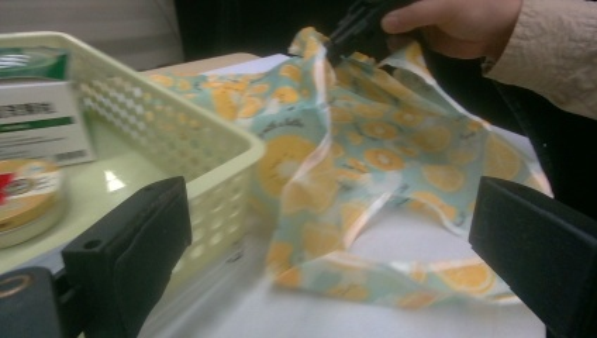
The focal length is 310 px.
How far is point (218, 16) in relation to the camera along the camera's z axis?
139.9cm

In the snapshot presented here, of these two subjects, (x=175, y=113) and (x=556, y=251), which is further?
(x=175, y=113)

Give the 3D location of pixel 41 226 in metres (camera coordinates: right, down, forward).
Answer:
(-0.171, 0.039, 0.202)

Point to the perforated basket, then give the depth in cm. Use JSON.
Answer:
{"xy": [211, 141], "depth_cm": 21.3}

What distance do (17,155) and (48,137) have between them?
0.088ft

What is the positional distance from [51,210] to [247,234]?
134mm

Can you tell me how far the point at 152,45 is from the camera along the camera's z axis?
1.576 metres

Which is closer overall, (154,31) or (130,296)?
(130,296)

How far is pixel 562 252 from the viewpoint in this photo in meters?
0.065

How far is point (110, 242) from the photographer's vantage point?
5.7 centimetres

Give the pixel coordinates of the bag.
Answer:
(366,148)

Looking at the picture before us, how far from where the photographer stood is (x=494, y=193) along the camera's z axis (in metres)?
0.083

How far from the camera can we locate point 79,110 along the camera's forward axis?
24.9 cm

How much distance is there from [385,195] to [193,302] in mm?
183

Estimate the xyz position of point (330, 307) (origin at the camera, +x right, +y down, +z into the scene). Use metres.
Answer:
(0.021, 0.088, 0.193)

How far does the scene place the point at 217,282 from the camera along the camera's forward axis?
197 mm

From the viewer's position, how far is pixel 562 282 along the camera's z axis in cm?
6.5

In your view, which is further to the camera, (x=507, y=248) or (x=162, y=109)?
(x=162, y=109)

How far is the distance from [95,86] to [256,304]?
10.33 inches
